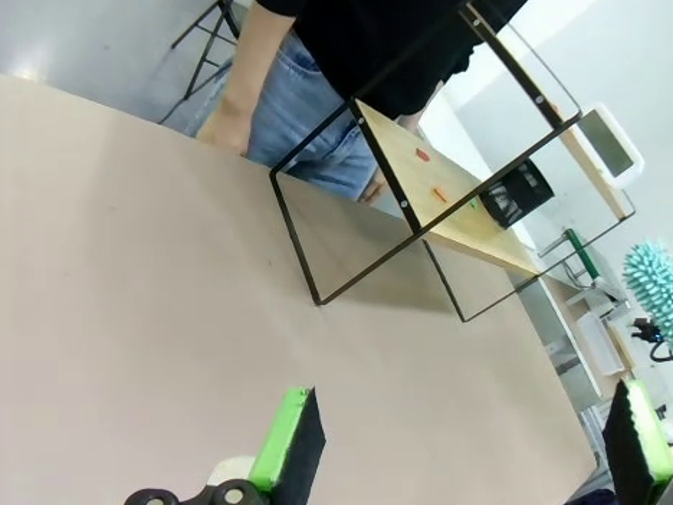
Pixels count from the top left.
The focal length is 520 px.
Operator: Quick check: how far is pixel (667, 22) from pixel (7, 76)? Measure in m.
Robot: 2.949 m
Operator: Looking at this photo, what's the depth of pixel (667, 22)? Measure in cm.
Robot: 220.2 cm
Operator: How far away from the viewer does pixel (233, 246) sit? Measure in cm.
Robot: 55.9 cm
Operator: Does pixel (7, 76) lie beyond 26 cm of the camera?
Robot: yes
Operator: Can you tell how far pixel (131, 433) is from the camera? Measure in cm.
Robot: 34.1 cm
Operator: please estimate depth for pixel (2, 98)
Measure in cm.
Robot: 41.1 cm
